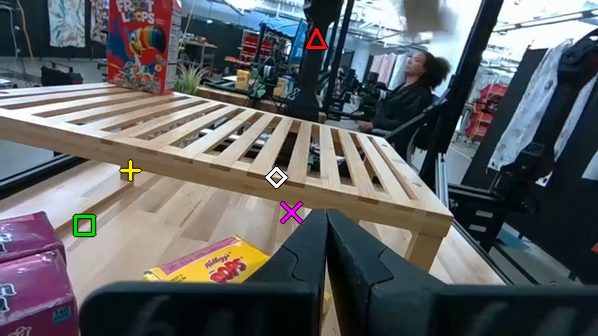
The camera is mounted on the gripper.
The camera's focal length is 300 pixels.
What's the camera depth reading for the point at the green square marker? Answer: 390 millimetres.
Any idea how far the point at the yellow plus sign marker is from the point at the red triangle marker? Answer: approx 466 millimetres
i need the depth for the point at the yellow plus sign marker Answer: Roughly 515 millimetres from the viewpoint.
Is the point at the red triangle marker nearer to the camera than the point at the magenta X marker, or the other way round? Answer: The closer one is the point at the magenta X marker.
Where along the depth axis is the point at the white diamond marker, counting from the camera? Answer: Close to 226 millimetres.
